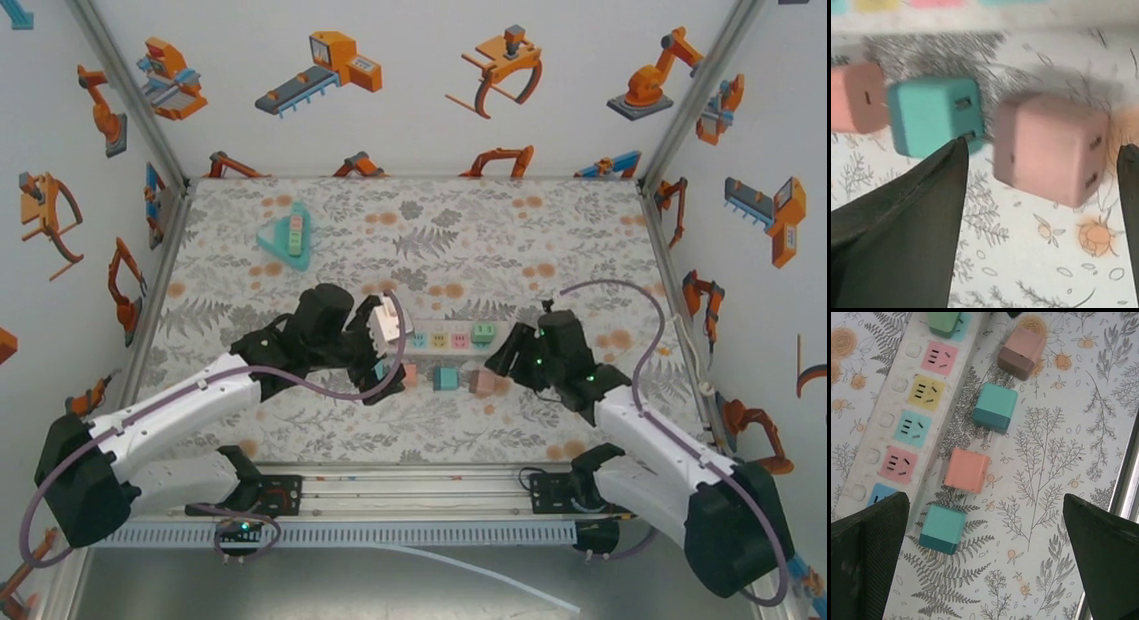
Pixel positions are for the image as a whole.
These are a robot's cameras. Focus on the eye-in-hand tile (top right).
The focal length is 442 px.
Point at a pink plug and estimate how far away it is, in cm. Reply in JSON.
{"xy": [1051, 146], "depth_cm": 18.2}
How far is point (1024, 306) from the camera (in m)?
0.254
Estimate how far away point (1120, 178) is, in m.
0.144
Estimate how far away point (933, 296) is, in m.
0.107
